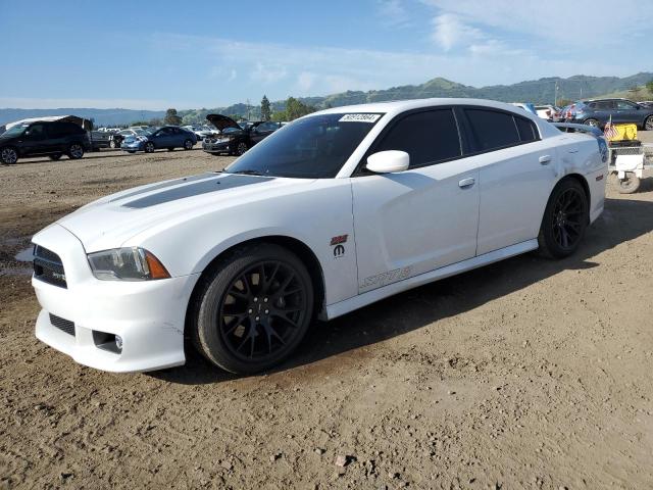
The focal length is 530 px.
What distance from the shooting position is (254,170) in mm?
3926

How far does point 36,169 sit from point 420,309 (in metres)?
17.6

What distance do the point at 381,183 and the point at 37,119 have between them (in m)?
22.6

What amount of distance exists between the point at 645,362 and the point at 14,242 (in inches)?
268

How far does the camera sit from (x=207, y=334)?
9.44 ft

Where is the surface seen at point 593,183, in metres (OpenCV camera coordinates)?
(2.58, -0.60, 5.14)

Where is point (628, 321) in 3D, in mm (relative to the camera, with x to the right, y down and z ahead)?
(2062, 520, 3631)

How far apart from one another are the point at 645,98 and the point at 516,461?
85.8 metres

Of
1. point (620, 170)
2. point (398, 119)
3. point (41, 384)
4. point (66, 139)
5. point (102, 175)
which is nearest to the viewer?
point (41, 384)

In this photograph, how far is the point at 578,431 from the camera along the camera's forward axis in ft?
8.04

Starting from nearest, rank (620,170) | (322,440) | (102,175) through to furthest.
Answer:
(322,440) < (620,170) < (102,175)

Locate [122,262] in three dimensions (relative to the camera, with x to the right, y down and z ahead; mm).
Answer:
(-1058, 93, 2760)

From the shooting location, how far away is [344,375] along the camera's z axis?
3.07 metres

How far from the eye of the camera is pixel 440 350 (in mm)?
3322

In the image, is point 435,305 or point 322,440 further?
point 435,305

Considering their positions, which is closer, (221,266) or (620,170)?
(221,266)

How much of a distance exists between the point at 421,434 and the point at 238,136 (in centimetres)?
1892

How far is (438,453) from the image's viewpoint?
7.64 ft

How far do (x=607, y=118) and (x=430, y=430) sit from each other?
2598 cm

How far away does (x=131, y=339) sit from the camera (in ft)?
9.01

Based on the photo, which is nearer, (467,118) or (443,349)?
(443,349)

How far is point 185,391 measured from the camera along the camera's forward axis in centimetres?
297

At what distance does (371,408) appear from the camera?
2.71 m
